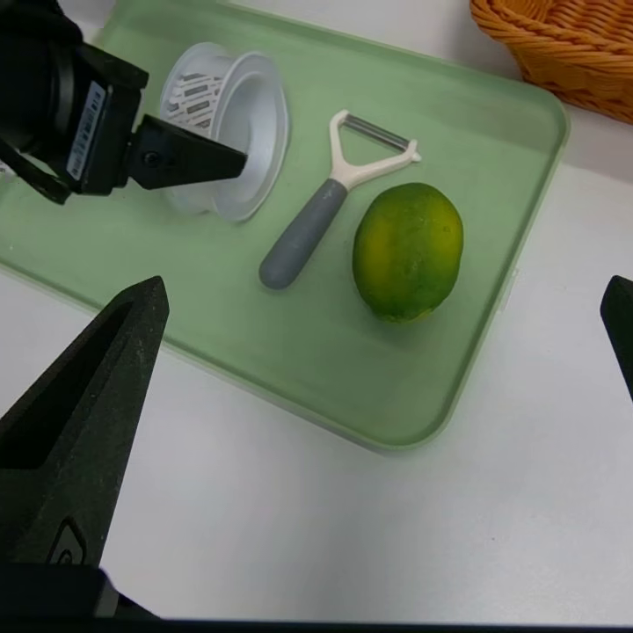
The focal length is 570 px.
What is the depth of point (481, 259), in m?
0.369
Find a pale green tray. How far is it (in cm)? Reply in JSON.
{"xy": [366, 374], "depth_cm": 35.7}
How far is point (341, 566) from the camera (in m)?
0.325
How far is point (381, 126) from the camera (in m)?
0.413
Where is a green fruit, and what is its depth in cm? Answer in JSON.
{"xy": [409, 234], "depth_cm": 31.3}
